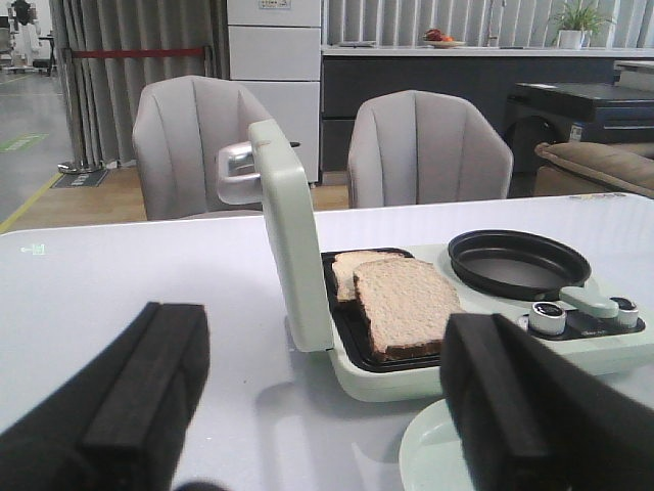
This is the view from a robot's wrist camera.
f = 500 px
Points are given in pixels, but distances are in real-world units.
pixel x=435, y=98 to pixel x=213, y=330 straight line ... 1124mm
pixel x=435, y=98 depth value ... 1495mm
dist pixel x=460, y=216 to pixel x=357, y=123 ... 559mm
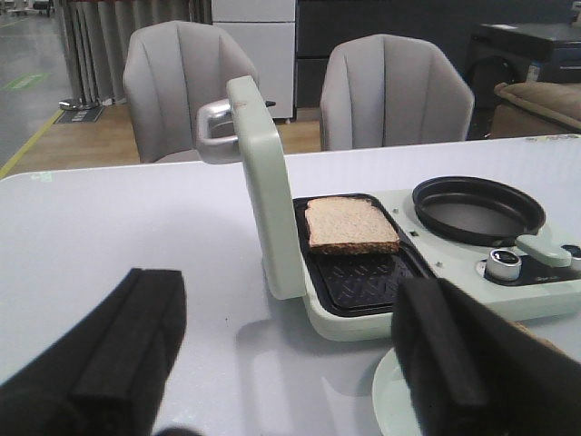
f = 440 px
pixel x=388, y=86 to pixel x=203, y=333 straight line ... 1139mm
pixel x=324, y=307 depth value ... 434mm
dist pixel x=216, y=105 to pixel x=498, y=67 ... 2002mm
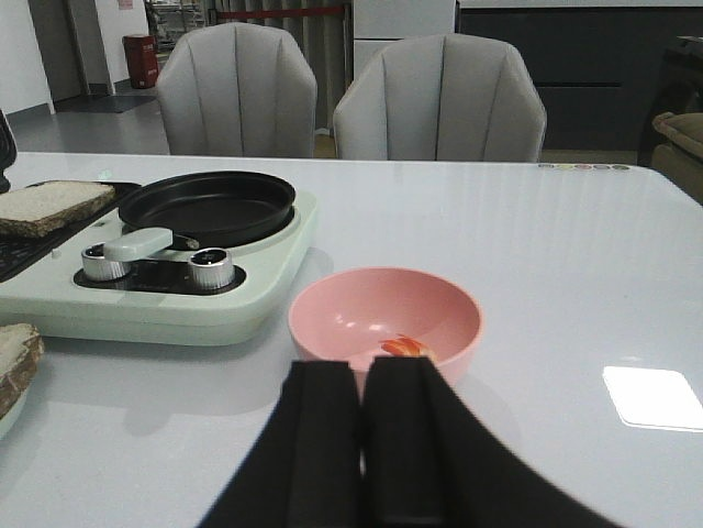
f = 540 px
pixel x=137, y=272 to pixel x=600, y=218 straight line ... 535mm
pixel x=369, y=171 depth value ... 860mm
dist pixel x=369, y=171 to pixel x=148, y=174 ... 348mm
